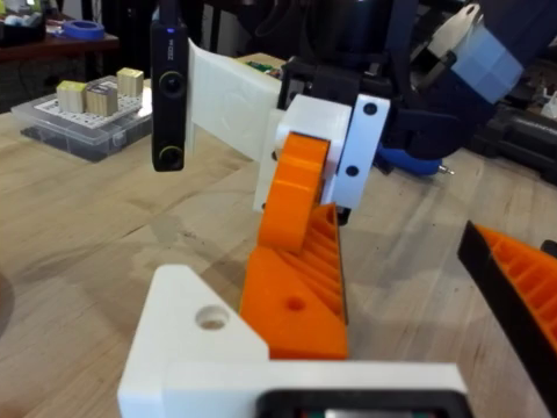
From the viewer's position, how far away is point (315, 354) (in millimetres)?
85

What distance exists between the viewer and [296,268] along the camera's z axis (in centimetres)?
11.6

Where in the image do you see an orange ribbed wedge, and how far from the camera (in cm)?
(294, 295), 10.1 cm

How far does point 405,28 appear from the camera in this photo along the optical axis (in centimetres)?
25.8

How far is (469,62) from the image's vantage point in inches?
11.79

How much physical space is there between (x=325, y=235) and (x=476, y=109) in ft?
0.756

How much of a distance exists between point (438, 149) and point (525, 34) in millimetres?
91

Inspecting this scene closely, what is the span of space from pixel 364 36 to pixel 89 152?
1.250 feet

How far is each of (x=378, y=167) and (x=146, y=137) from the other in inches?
12.90

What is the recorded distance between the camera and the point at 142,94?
597 millimetres

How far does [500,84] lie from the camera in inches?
11.96

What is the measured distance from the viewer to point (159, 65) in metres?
0.259

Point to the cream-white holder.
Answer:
(203,328)

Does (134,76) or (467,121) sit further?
(134,76)

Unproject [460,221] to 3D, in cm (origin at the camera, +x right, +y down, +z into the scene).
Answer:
(23.5, 1.6, 55.4)

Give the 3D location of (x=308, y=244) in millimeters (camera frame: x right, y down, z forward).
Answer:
(9, 11, 132)

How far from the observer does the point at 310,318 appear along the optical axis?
9.4 centimetres

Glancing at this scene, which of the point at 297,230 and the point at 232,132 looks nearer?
the point at 297,230
